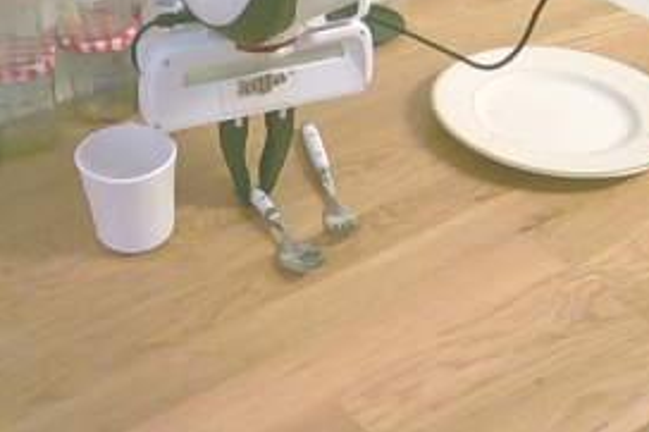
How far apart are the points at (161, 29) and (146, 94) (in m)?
0.052
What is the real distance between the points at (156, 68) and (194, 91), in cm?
4.0
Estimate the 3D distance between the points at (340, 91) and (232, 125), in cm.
9.7
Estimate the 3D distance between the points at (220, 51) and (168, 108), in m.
0.062
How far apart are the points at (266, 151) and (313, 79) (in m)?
0.084
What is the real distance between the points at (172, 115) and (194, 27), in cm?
7.3
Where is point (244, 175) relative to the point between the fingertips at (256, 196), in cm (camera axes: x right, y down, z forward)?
-1.0, -1.9, -3.3
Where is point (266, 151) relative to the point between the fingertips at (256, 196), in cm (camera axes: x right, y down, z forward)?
0.9, -4.0, -2.5
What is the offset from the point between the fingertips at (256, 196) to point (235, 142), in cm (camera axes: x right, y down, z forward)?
-1.8, -4.6, -5.7
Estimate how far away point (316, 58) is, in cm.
77.7
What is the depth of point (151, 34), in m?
0.721
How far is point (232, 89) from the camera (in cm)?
76.0
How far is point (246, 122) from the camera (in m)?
0.792
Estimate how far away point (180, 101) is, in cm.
74.7
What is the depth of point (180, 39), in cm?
72.9
